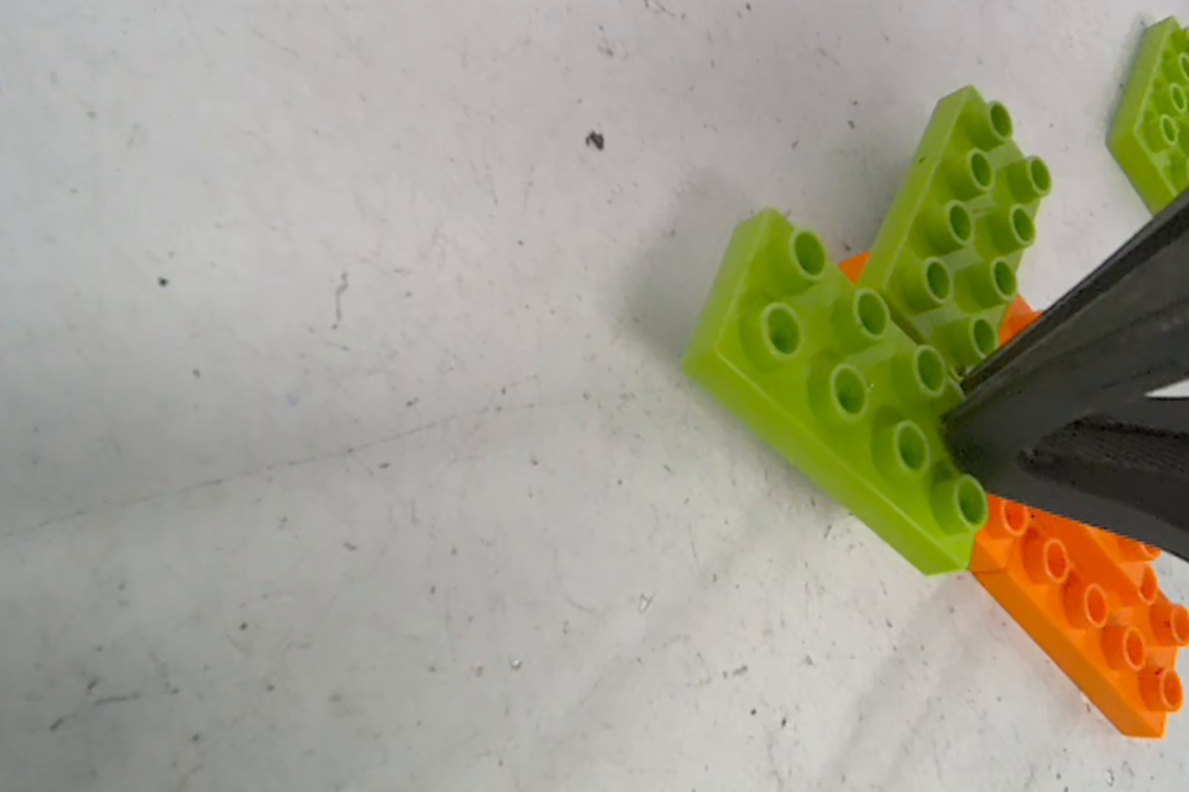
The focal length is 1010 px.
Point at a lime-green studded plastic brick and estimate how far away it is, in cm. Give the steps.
Position in the image: (802, 353)
Endpoints: (717, 275), (987, 508)
Size in the image = √((987 − 717)² + (508 − 275)²) = 357 px
Physical size ≈ 6.3 cm
Depth = focal length × physical size ÷ size in the image = 1010 × 6.3 ÷ 357 = 17.8 cm
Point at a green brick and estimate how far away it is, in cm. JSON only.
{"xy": [1161, 135], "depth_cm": 29.8}
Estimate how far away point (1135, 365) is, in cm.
13.8
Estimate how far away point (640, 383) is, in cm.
17.6
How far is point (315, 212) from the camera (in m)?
0.146
